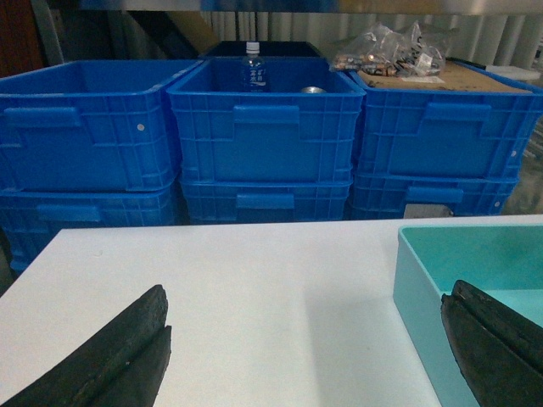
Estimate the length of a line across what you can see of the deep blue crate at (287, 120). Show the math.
Physical size ≈ 28.6 cm
Opposite edges: (177, 120), (355, 120)
Size in the image = 355 − 177 = 178 px
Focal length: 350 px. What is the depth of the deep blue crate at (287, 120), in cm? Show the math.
Distance from the camera = focal length × physical size / size in the image = 350 × 28.6 / 178 = 56.2 cm
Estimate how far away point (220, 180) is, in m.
0.606
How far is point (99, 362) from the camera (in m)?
0.071
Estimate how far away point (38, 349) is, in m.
0.373
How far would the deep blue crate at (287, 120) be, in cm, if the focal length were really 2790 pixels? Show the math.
Distance from the camera = focal length × physical size / size in the image = 2790 × 28.6 / 178 = 448.3 cm
